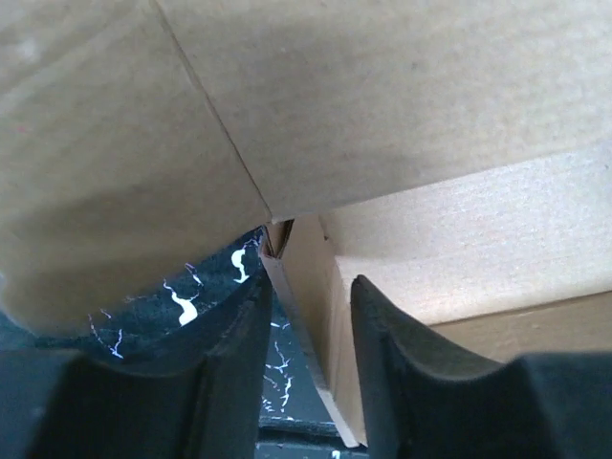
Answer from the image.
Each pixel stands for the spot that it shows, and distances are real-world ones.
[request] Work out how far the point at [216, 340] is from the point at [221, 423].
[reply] 1.6 cm
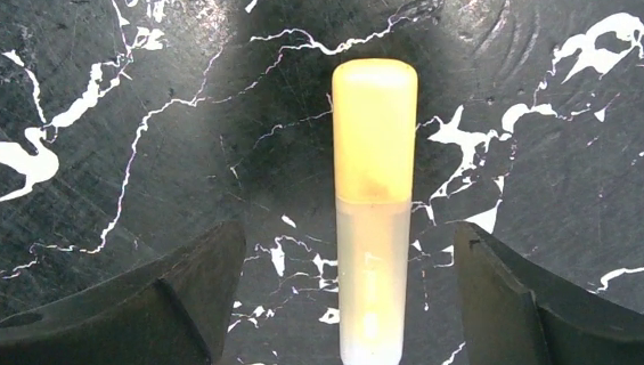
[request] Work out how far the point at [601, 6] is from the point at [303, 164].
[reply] 10.3 cm
